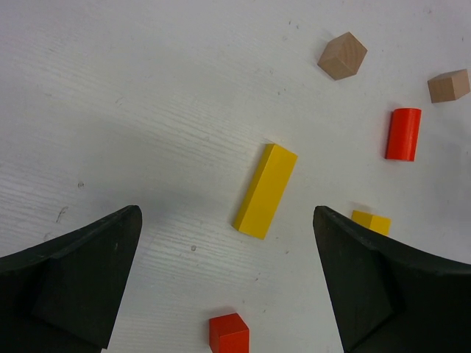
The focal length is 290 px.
Query: Please tell me the depth of the long yellow block @ (266,190) as seen from the camera.
Result: Depth: 22.9 cm.
Query: how long is the long yellow block @ (266,190) actually, not in the image
Result: Probably 7.6 cm.
Query: Please report the distance between the lens and the red cube @ (228,332).
Result: 21.9 cm, roughly.
